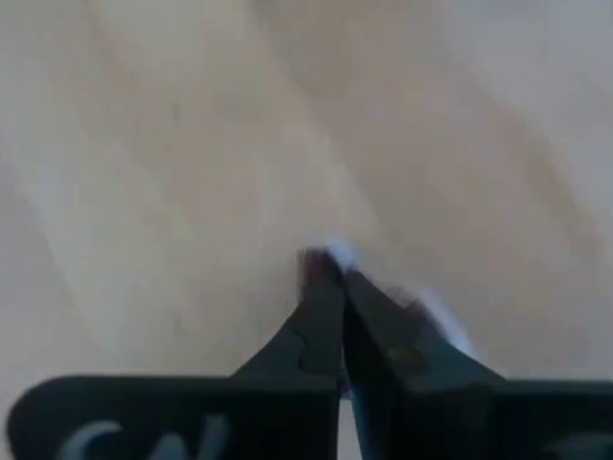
* **camera range to pixel (x=570, y=332) (meters):** 0.11
* **pixel (x=141, y=105) camera distance (meters):** 0.13
* **pixel (x=319, y=211) z-depth (meters):** 0.12
